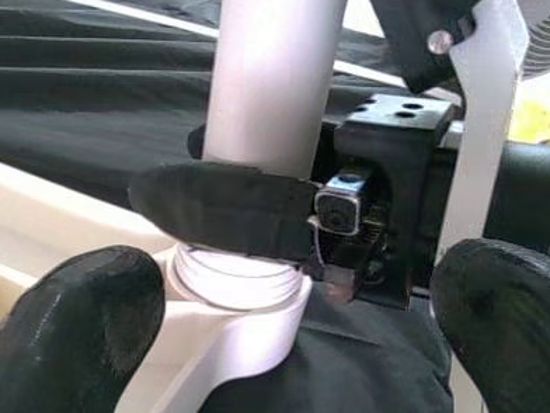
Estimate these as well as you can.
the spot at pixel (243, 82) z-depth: 0.171 metres
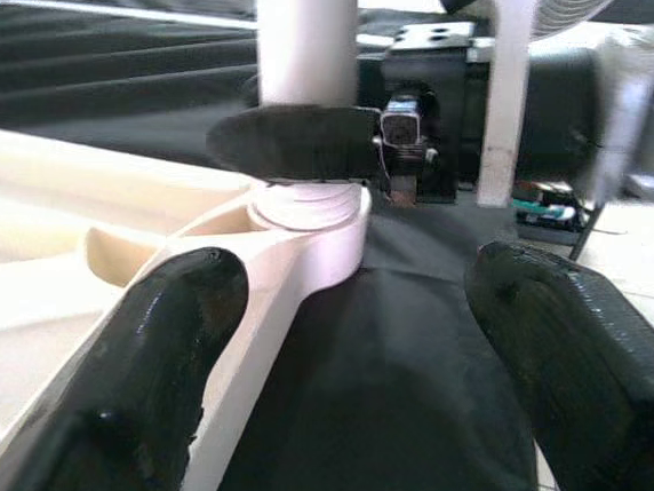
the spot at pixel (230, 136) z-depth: 0.165 metres
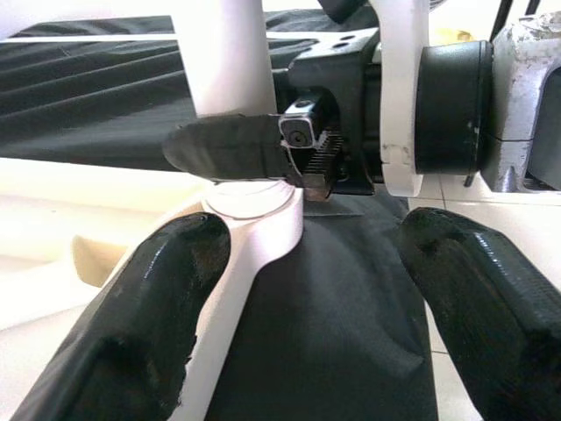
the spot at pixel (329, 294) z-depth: 0.279 metres
